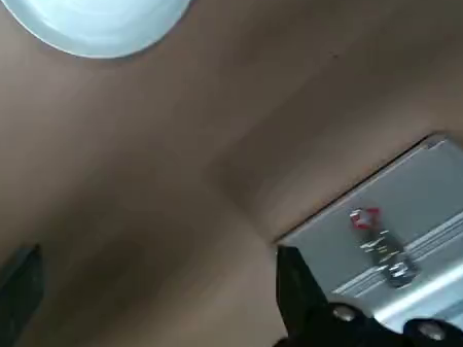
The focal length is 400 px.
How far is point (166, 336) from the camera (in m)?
0.601
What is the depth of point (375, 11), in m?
0.393
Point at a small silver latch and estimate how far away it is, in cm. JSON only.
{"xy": [392, 261], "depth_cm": 38.7}
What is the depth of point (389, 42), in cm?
40.8
